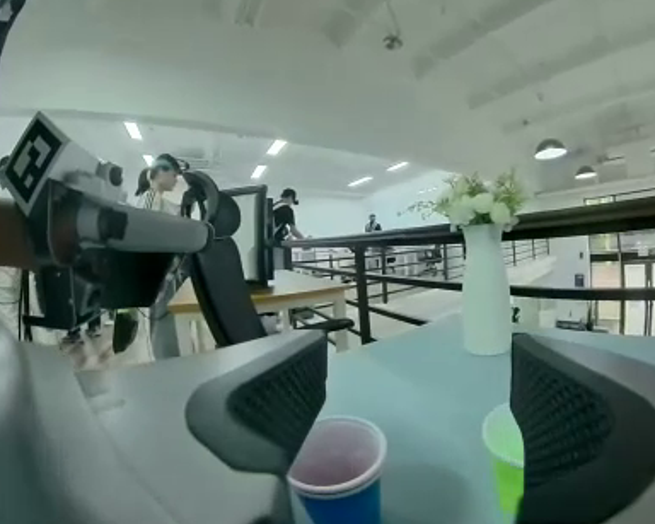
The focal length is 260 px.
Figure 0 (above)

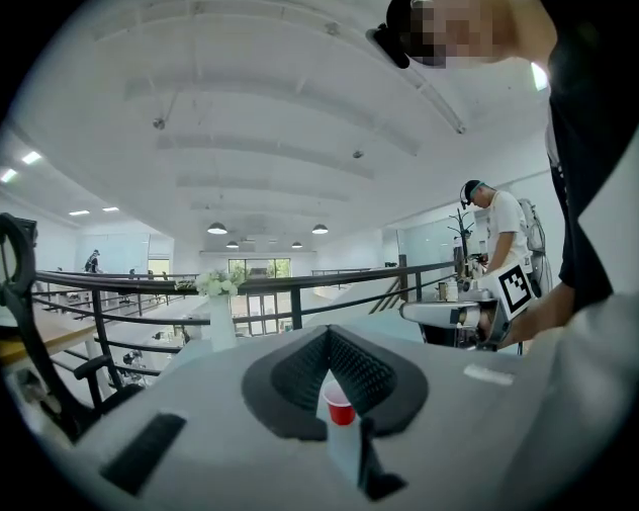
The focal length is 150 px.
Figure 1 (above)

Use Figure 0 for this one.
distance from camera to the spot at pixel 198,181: 0.65m
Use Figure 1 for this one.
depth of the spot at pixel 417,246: 4.48m
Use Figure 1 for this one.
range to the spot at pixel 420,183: 3.49m
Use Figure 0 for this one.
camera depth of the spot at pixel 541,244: 5.16m
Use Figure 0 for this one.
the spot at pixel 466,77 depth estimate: 3.08m
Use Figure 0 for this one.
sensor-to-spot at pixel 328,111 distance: 2.88m
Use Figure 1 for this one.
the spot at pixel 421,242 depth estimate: 4.40m
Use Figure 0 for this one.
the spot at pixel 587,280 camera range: 4.39m
